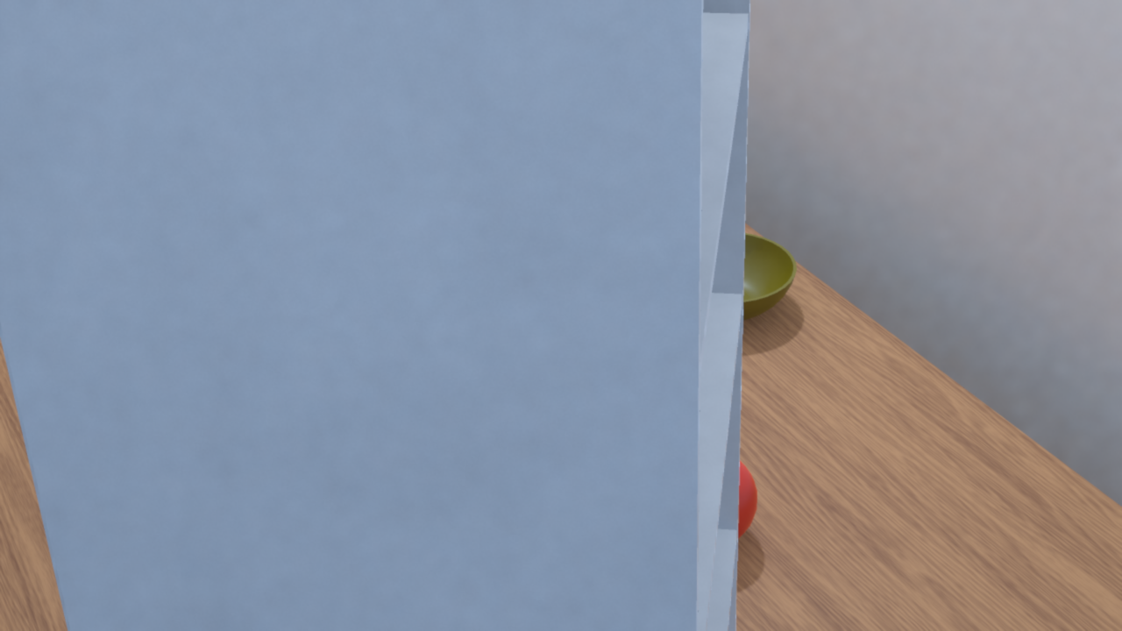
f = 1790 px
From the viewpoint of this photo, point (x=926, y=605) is 1.30 m away.
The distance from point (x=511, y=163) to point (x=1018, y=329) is 1.14 m.
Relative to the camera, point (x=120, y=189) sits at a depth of 0.63 m.
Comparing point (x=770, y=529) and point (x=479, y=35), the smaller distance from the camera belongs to point (x=479, y=35).
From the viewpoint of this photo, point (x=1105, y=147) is 1.48 m away.
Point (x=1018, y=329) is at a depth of 1.65 m.
